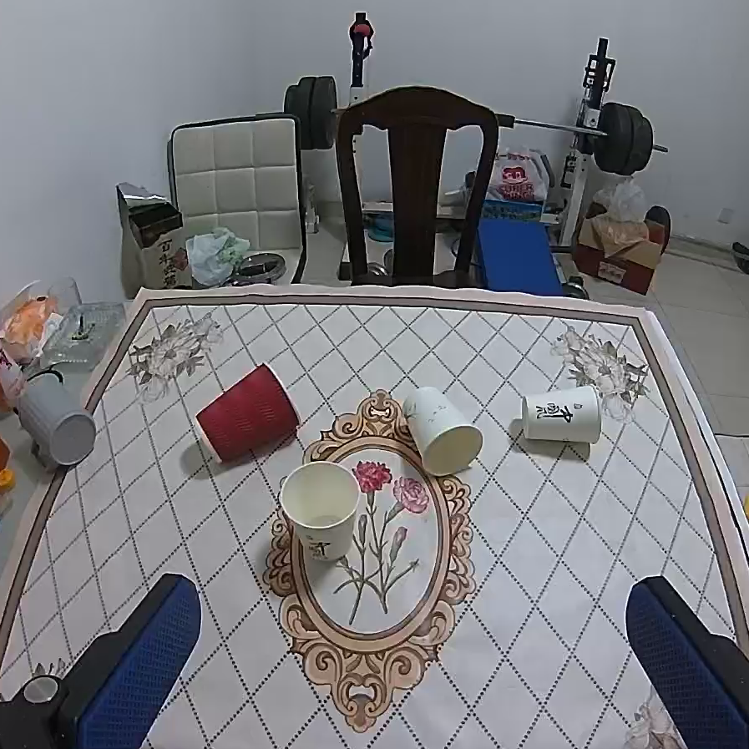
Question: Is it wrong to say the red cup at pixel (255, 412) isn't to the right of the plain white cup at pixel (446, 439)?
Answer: no

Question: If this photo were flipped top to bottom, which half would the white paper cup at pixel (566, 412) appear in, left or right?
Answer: right

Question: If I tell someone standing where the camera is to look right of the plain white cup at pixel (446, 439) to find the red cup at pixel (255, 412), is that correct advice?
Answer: no

